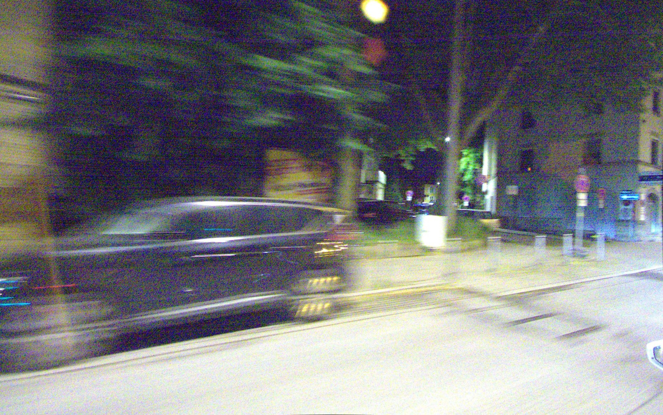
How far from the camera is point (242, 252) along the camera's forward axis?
13.8 feet

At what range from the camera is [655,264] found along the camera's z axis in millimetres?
10505

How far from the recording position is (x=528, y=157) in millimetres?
25487

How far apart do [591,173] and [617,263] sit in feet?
45.2

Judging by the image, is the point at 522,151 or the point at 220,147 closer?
the point at 220,147

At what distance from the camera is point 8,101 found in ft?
26.8

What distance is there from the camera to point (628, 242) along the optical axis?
1738 cm

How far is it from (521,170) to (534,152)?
1.44 meters

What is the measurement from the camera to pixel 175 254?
3.85 m

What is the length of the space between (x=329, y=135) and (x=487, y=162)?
26.9 metres

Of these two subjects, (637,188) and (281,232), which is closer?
(281,232)

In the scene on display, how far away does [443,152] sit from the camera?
15.1m

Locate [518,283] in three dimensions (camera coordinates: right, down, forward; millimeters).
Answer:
(4047, 1546, 7462)

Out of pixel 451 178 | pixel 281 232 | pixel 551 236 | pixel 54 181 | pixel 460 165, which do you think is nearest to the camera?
pixel 281 232

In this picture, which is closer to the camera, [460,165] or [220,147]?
[220,147]

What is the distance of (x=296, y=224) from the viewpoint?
15.7 ft

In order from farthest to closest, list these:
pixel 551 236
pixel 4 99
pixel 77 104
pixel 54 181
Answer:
pixel 551 236 → pixel 54 181 → pixel 4 99 → pixel 77 104

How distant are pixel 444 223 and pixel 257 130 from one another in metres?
7.57

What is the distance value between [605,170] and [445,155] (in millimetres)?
14766

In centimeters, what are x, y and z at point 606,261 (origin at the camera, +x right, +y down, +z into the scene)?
(871, 157, 1085)

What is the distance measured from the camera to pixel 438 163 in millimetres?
15351

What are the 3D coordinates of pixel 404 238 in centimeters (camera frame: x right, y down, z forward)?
(232, 92, 1121)

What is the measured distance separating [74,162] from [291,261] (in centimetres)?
1010
